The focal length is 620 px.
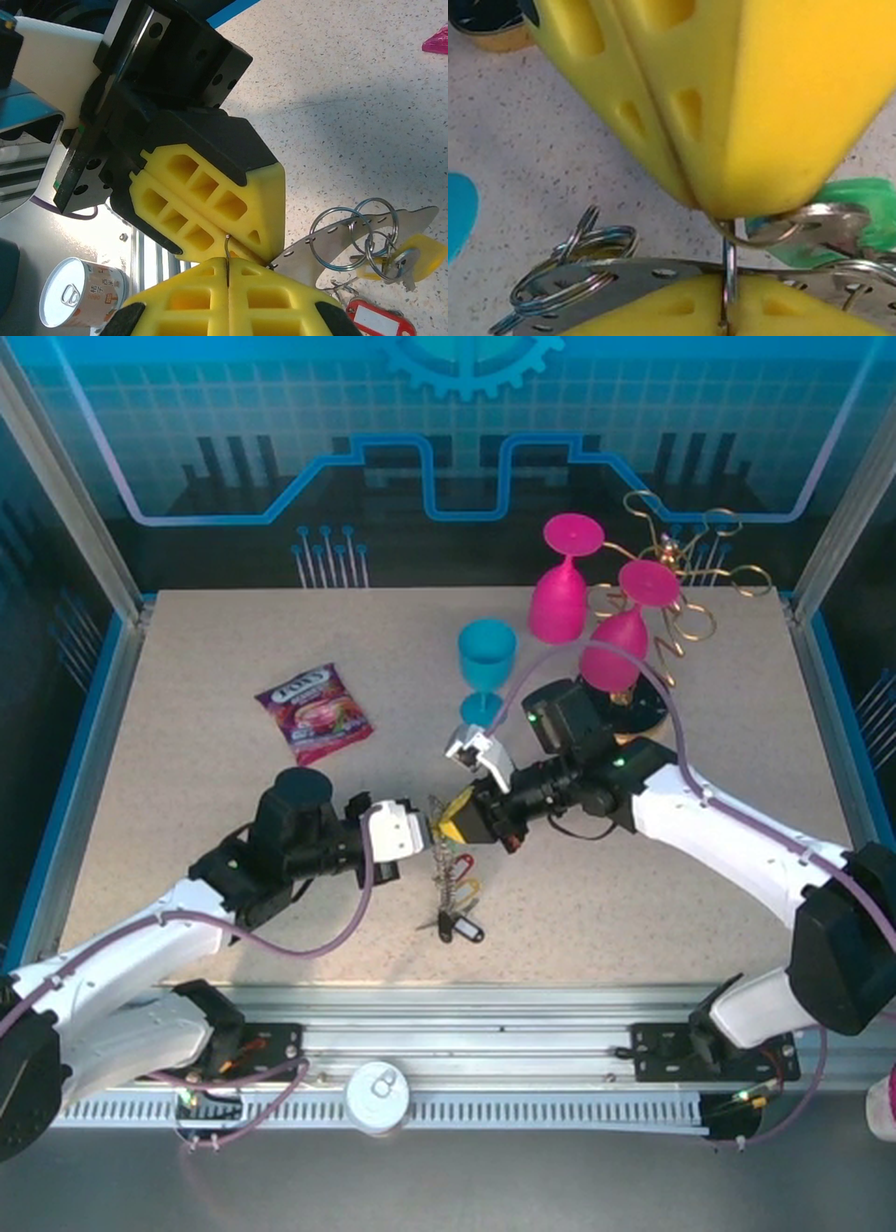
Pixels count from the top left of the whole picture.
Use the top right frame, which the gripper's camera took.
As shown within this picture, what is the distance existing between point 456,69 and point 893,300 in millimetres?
429

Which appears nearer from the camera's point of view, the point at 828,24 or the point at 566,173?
the point at 828,24

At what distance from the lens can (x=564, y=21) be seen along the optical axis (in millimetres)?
78

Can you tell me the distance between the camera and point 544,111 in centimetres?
40.5

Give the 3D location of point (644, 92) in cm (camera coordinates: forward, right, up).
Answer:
(6.9, -0.3, 0.9)

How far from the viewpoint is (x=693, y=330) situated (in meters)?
0.078

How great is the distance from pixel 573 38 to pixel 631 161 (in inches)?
10.71

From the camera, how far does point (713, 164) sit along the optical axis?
64mm

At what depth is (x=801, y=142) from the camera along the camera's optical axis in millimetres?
65

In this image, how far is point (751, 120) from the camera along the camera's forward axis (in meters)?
0.060

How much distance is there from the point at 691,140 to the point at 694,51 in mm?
11

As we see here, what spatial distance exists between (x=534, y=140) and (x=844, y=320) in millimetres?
337

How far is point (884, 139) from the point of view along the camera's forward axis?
0.285 m

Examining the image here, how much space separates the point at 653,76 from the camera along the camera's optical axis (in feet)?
0.217

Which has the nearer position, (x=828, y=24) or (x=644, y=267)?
(x=828, y=24)

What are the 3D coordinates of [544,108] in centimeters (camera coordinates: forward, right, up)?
(40.7, -8.2, 4.0)

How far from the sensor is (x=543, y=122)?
401 mm

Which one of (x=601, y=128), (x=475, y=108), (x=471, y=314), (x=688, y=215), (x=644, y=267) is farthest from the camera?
(x=475, y=108)

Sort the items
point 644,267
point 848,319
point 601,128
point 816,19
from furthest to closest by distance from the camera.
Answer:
1. point 601,128
2. point 644,267
3. point 848,319
4. point 816,19

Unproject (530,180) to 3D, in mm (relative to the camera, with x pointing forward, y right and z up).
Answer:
(380, -84, -6)

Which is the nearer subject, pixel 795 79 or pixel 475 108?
pixel 795 79

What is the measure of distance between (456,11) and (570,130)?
0.171 m
